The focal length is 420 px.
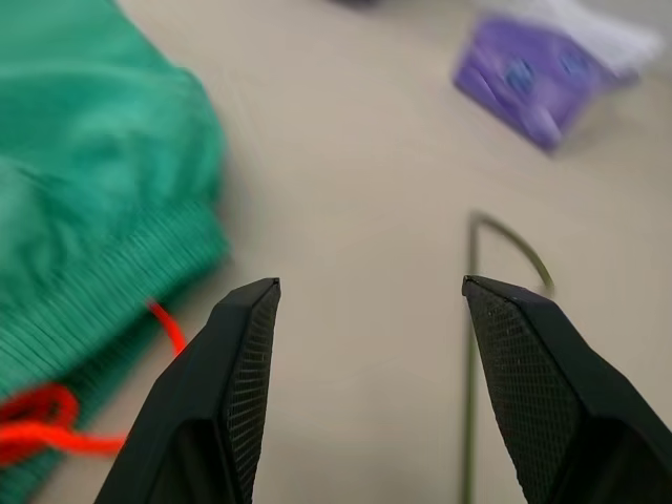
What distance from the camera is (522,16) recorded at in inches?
14.57

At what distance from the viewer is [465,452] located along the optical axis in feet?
0.472

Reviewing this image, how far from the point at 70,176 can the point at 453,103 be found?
308 mm

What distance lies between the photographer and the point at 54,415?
119 millimetres

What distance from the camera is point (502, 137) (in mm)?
342

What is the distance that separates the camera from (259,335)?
79 millimetres

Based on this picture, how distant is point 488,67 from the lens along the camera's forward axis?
35.5 centimetres

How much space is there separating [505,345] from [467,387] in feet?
0.325

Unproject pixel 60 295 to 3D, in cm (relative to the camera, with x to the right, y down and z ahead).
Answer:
(-8.1, 1.3, 12.2)

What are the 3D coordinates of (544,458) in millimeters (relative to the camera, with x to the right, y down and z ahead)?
(34, 33, 66)

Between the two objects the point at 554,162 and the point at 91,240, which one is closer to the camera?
the point at 91,240

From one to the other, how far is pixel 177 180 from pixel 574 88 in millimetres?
314

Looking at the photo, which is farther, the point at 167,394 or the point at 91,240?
the point at 91,240

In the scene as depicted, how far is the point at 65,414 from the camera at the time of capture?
0.392 ft

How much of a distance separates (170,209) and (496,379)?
12.0 centimetres

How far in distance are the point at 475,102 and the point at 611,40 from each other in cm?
11.9

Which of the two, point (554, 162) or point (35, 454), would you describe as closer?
point (35, 454)

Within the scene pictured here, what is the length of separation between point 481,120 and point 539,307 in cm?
31.4

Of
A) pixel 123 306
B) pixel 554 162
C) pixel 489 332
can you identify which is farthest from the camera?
pixel 554 162

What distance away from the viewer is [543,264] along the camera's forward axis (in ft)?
0.794

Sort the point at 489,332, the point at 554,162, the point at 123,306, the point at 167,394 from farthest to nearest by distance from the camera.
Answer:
the point at 554,162, the point at 123,306, the point at 489,332, the point at 167,394

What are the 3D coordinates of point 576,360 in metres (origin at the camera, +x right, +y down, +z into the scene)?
(0.038, 0.017, 0.064)

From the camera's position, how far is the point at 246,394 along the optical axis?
0.068 metres
